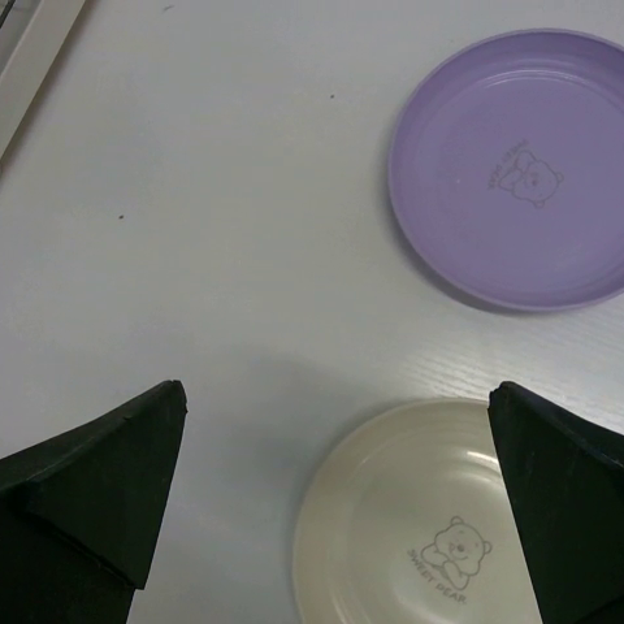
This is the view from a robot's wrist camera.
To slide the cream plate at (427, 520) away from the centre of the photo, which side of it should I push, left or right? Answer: Left.
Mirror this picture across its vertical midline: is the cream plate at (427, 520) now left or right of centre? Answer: Left.
